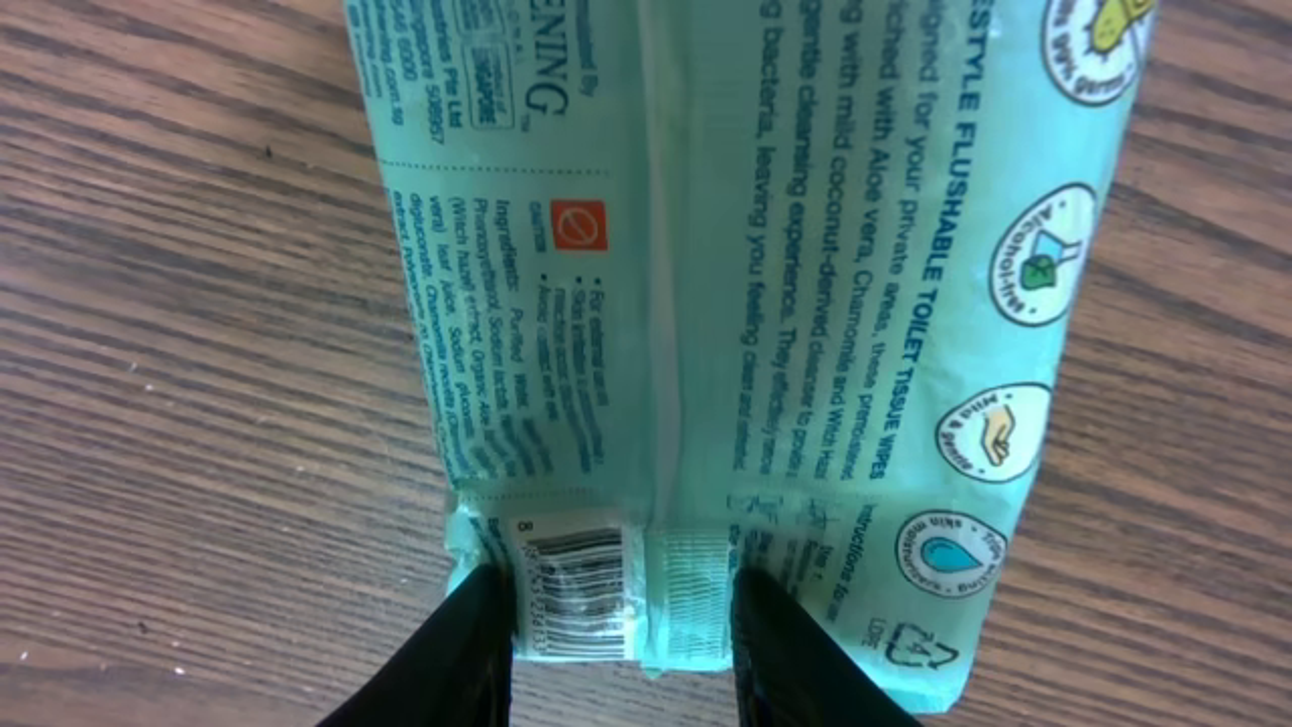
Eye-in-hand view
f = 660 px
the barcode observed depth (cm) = 9
